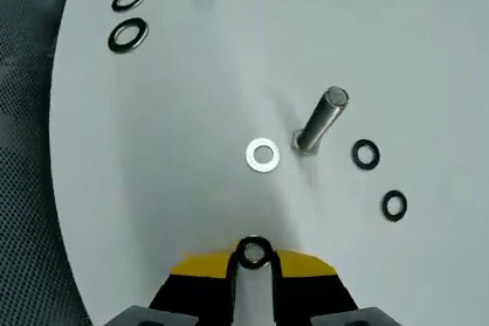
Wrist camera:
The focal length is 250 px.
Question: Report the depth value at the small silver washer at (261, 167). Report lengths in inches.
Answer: Around 5.5 inches.

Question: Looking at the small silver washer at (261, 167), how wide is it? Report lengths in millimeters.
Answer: Somewhere near 19 millimeters.

